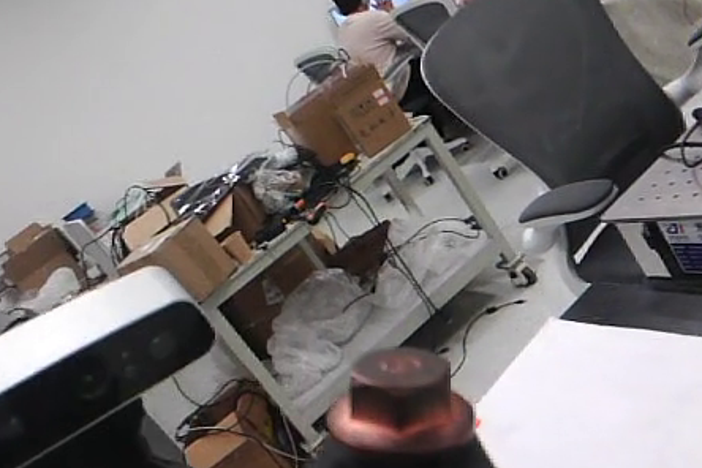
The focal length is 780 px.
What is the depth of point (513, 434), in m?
0.750
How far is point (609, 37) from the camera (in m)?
1.732
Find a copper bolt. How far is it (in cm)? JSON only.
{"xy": [399, 407], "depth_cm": 10.2}
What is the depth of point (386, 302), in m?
2.734
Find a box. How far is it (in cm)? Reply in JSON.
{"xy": [185, 249], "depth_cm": 229.4}
